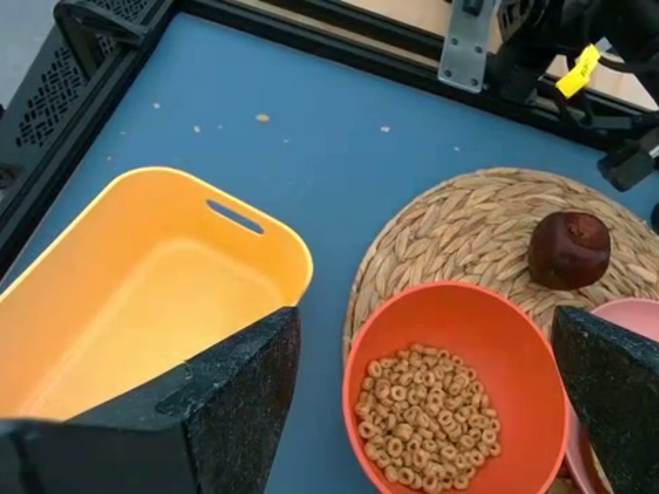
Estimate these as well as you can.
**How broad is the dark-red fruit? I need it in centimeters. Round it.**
6cm.

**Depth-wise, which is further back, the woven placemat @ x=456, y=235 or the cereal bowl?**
The woven placemat.

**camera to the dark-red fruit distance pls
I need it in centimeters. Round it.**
35cm.

